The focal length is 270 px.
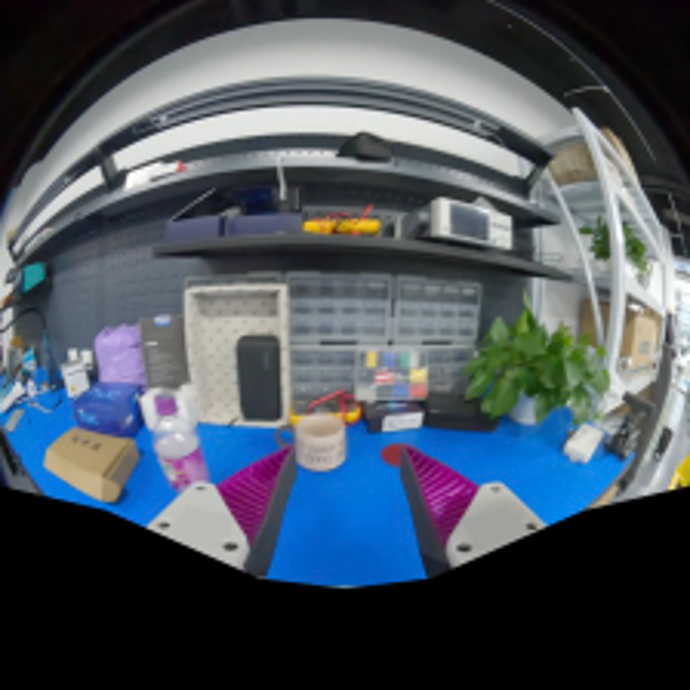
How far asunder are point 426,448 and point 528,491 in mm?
267

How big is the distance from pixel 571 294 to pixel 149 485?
1634 millimetres

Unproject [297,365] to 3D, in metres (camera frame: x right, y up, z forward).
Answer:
(-0.130, -0.056, 0.713)

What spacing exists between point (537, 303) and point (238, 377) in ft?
3.781

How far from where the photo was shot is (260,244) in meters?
0.525

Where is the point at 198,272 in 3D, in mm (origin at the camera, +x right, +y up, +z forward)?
(-485, 235, 773)

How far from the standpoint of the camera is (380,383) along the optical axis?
27.06 inches

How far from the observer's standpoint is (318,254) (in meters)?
0.808

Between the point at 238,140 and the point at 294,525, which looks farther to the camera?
the point at 238,140

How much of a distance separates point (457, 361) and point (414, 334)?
6.90 inches

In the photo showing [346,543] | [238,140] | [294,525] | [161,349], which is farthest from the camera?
[238,140]

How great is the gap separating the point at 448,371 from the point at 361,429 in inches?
12.80

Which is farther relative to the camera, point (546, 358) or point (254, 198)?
point (254, 198)

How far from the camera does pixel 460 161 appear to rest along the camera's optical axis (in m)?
0.723

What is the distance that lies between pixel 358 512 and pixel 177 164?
921mm

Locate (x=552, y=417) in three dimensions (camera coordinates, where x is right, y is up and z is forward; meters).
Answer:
(0.660, -0.234, 0.641)

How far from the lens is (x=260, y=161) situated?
53.1 cm

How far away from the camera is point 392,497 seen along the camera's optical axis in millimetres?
416

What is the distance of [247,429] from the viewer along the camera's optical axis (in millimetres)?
620

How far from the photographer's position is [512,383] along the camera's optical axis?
1.728 ft

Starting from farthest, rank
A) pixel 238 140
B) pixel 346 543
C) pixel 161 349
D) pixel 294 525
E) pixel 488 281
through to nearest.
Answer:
pixel 488 281 > pixel 238 140 > pixel 161 349 > pixel 294 525 > pixel 346 543

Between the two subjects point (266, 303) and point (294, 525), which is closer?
point (294, 525)

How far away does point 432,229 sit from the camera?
518 mm
